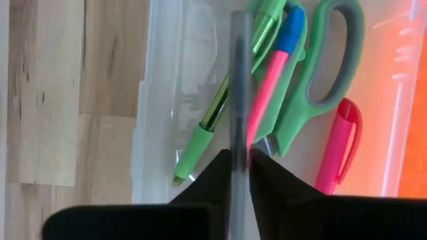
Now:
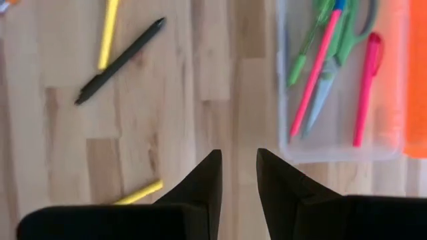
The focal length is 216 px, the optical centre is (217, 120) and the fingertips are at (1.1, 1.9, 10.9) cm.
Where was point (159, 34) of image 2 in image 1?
out of view
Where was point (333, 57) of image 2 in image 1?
[268, 138]
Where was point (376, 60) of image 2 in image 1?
[347, 153]
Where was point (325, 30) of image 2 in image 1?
[259, 89]
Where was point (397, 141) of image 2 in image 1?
out of view
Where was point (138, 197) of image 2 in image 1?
out of view
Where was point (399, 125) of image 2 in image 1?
out of view
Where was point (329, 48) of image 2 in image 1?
[263, 122]
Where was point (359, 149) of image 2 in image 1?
out of view
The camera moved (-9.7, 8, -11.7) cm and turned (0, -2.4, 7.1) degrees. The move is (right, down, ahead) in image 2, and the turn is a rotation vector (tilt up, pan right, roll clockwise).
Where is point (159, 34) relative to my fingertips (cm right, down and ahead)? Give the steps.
In image 1: out of view, so can't triangulate
Estimated depth ~ 25.3 cm
Right of the camera = (x - centre x) * depth / focal length = (159 - 217) * 25.3 / 216 = -6.8 cm
Down from the camera = (y - centre y) * depth / focal length = (34 - 120) * 25.3 / 216 = -10.1 cm
From the fingertips = (right, down, depth) - fingertips = (-6.8, -10.1, 25.3) - (1.1, 1.9, 10.9) = (-7.9, -12.0, 14.4) cm
Between the fingers? no
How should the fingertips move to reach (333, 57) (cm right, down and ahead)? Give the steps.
In image 1: (268, 138)
Lens distortion: small
With the camera's turn undone = (268, 138) rotated by (0, 2.4, -7.1) degrees = (279, 131)
Shift in y = 131 - 57 = 74 px
Pixels from centre = 131 - 120 = 11 px
Depth = (focal length * move down - pixels from centre * move ahead) / shift = (216 * 8 - 11 * (-11.7)) / 74 = (1728 - (-128.7)) / 74 = 1856.7 / 74 = 25.1 cm
Right of the camera ~ 13.7 cm
Down from the camera ~ -7.4 cm
From the fingertips = (right, down, depth) - fingertips = (13.7, -7.4, 25.1) - (1.1, 1.9, 10.9) = (12.6, -9.3, 14.2) cm
Between the fingers? no
